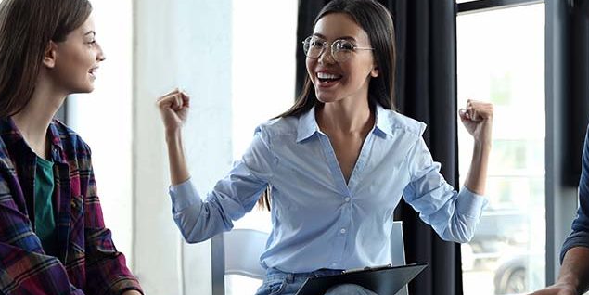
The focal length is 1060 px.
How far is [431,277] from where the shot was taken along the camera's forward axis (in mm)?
3750

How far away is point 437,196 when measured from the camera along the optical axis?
8.69 ft

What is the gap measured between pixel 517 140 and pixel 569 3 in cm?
60

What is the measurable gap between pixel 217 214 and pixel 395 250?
453 millimetres

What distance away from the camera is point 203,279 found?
399 cm

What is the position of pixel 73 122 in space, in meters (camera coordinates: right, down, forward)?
(-0.88, -0.10, 4.27)

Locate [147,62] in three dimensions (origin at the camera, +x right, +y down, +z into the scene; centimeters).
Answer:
(-57, -33, 416)

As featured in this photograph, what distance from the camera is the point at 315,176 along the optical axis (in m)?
2.54

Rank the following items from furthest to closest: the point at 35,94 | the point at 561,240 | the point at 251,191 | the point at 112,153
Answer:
the point at 112,153
the point at 561,240
the point at 251,191
the point at 35,94

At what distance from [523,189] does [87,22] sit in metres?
2.15

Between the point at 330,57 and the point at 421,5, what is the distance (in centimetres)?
126

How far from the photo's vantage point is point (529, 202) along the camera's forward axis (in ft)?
12.7

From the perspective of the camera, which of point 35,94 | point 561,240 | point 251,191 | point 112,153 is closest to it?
point 35,94

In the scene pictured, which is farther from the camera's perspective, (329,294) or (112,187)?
(112,187)

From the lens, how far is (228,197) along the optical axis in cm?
257

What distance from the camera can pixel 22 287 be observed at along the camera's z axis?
189 centimetres

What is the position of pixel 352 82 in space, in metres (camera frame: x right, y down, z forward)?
(0.14, -0.16, 2.58)

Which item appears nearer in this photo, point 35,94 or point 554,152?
point 35,94

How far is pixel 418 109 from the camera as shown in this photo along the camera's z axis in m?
3.73

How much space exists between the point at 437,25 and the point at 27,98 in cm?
197

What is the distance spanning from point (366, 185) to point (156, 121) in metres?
1.73

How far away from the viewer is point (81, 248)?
2142 mm
